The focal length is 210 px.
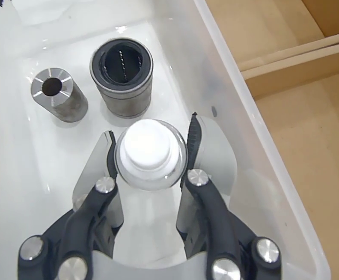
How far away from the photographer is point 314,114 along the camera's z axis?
246mm

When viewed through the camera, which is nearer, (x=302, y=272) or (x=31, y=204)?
(x=302, y=272)

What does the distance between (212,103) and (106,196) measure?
128 mm

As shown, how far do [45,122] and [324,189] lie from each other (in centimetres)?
32.0

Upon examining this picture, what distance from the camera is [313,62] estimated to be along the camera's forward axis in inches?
7.45

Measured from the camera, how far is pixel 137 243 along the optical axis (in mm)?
205

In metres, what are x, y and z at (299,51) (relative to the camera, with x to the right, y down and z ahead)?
(0.118, -0.080, 0.184)

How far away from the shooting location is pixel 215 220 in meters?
0.074

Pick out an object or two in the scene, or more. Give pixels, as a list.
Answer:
- clear plastic bin (221, 61)

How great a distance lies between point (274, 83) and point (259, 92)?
0.017 m

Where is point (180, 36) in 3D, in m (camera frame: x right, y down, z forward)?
(0.009, -0.102, 0.198)

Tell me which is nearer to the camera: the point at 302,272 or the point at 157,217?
the point at 302,272

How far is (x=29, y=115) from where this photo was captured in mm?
216

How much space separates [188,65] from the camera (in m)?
0.204

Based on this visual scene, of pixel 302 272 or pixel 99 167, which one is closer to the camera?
pixel 99 167

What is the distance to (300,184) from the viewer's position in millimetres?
229

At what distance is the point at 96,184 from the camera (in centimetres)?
8.7
